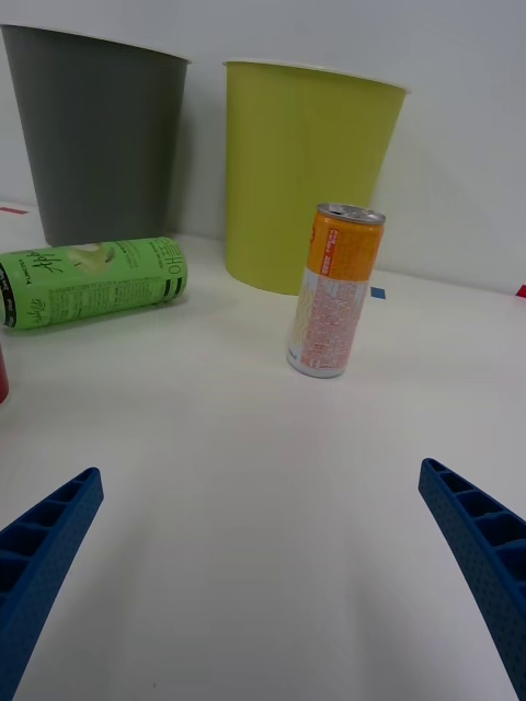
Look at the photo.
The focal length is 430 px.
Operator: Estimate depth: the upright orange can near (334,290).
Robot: 0.321 metres
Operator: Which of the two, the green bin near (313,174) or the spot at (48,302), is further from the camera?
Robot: the green bin near (313,174)
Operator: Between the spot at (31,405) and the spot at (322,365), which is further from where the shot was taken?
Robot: the spot at (322,365)
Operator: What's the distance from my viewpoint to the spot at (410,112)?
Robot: 0.552 metres
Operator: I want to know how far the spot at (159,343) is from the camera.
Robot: 0.376 metres
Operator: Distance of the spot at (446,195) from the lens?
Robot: 0.595 metres
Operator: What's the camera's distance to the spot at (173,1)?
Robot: 0.536 metres
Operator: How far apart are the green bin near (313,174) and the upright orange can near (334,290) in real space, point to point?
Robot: 0.177 metres
